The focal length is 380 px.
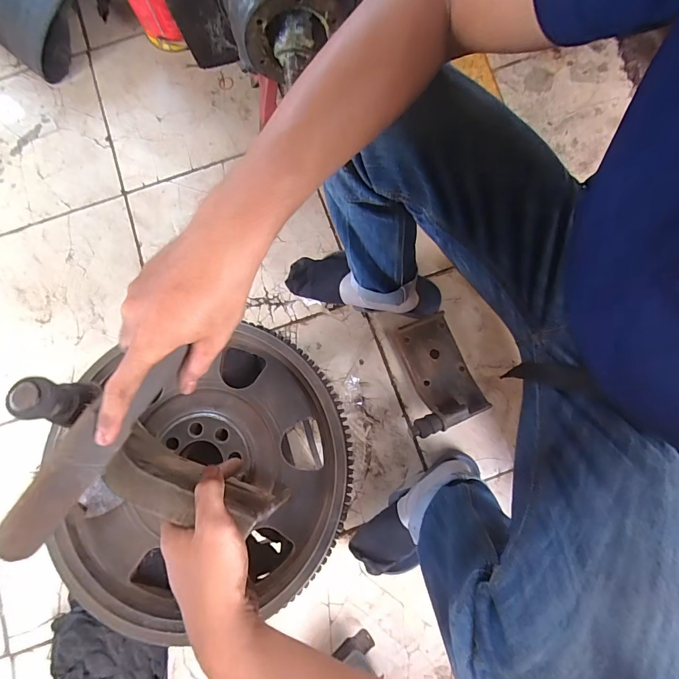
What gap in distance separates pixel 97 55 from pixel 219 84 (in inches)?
11.70

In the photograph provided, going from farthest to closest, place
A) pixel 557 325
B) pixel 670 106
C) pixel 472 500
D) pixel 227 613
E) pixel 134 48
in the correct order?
pixel 134 48 > pixel 472 500 > pixel 557 325 > pixel 227 613 > pixel 670 106

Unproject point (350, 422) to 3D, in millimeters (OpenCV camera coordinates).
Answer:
(21, 160, 730)

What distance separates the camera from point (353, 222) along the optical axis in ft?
1.570

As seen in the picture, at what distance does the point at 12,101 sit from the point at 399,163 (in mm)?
1035

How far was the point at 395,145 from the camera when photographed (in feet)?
1.117

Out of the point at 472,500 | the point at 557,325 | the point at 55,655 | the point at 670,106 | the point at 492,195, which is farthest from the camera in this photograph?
the point at 55,655

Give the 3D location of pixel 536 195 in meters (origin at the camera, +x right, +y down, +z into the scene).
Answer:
(0.204, -0.149, 0.392)

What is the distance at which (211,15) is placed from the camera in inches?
30.35

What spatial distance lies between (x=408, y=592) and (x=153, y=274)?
2.242 ft

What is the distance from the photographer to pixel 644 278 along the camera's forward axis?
274mm

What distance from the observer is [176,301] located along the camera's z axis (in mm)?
246

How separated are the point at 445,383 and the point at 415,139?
0.481 meters

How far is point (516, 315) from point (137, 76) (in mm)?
983

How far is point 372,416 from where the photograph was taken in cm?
73.0

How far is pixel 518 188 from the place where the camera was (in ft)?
1.254

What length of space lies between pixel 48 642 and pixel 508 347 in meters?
1.004

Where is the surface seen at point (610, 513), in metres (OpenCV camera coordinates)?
(0.214, 0.137, 0.298)

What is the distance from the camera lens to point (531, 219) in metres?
0.399

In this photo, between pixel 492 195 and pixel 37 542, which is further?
pixel 492 195

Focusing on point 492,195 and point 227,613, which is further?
point 492,195

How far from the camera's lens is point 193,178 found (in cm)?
84.4

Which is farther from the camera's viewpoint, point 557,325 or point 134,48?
point 134,48
